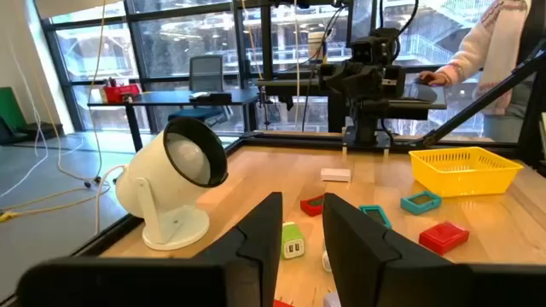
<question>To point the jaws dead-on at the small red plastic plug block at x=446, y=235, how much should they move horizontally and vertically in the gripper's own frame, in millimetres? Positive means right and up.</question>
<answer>(224, -176)</answer>
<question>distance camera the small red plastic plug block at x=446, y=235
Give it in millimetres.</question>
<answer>376</answer>
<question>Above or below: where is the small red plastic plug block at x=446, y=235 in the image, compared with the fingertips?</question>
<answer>below</answer>
